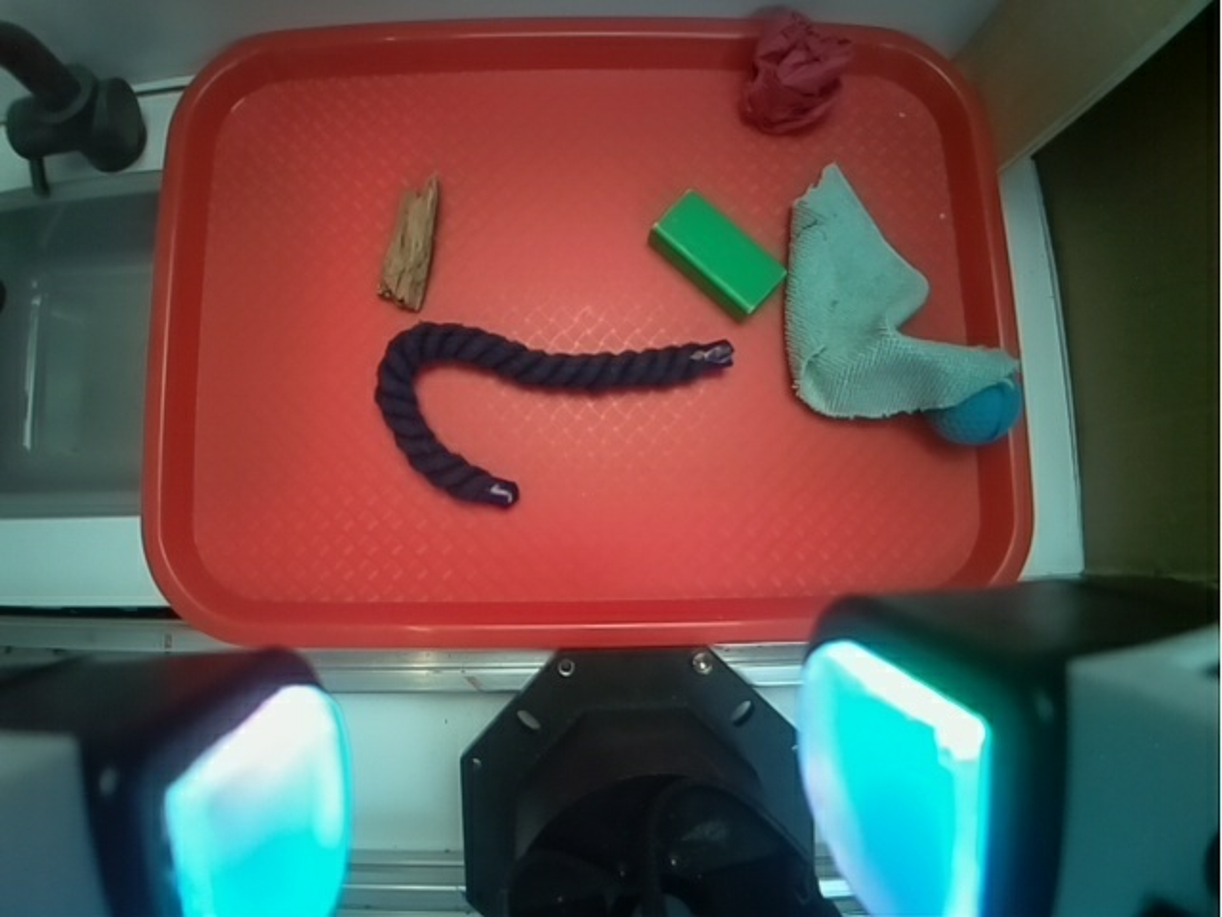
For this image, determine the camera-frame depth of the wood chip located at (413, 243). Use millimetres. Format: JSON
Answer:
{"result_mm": 282}
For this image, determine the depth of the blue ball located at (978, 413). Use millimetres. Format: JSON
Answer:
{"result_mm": 258}
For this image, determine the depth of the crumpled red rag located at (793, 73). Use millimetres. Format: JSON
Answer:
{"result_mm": 276}
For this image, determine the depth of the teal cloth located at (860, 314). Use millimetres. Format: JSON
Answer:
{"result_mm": 282}
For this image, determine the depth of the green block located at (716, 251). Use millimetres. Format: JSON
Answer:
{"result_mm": 286}
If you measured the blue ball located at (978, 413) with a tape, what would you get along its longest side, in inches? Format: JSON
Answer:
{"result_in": 1.4}
